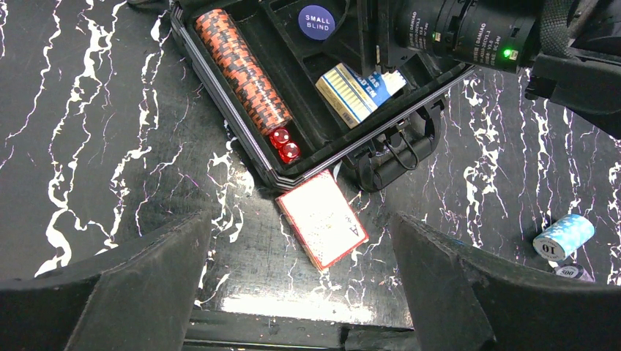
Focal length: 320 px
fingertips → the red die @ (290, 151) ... 192 mm.
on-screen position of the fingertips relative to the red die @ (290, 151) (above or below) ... Below.
